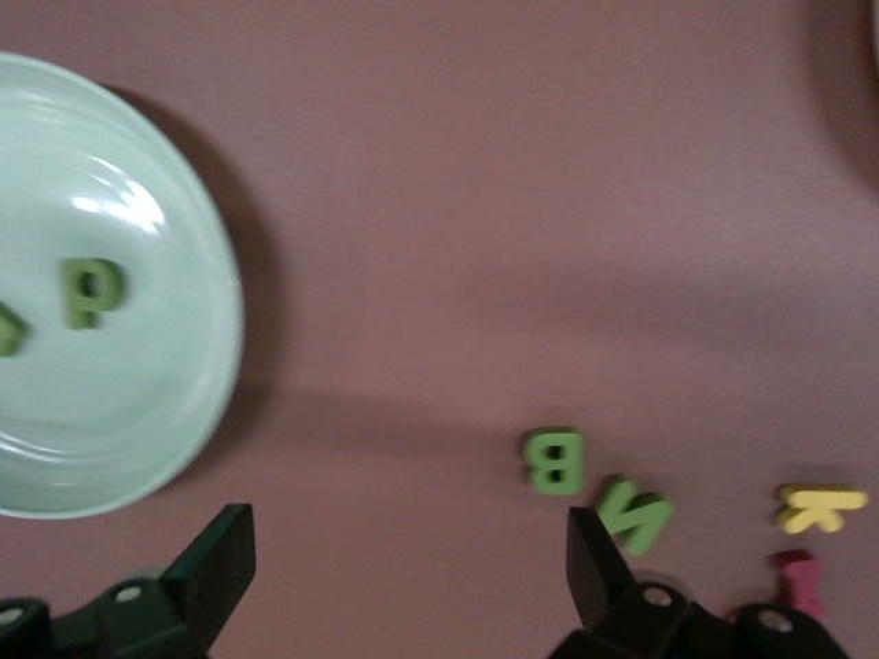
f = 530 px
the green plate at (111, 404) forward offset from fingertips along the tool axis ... 0.092 m
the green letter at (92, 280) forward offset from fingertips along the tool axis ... 0.085 m
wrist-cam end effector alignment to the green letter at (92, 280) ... left by 0.151 m, then up by 0.080 m
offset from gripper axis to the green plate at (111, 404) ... left by 0.150 m, then up by 0.021 m
